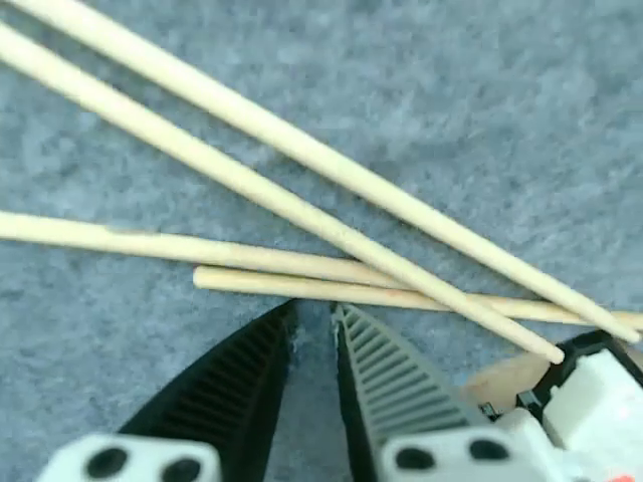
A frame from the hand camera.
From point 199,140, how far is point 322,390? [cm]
8.6 centimeters

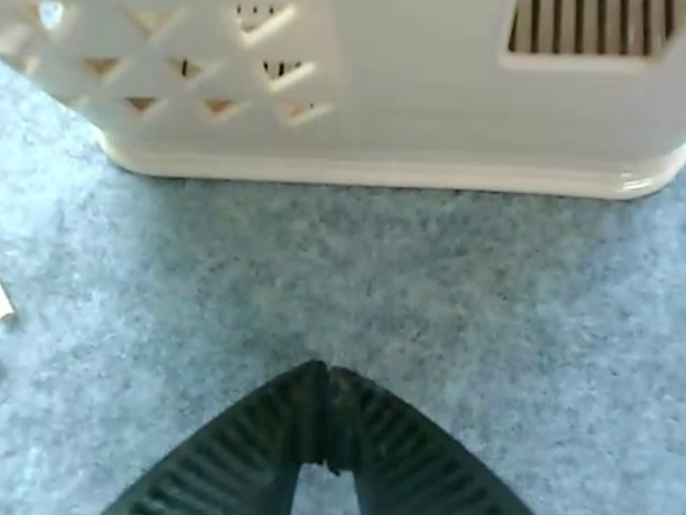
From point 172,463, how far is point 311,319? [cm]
5.6 centimeters

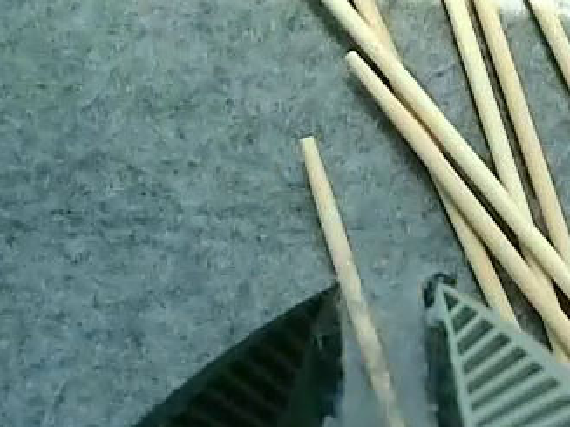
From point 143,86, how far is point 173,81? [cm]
0.9 centimeters

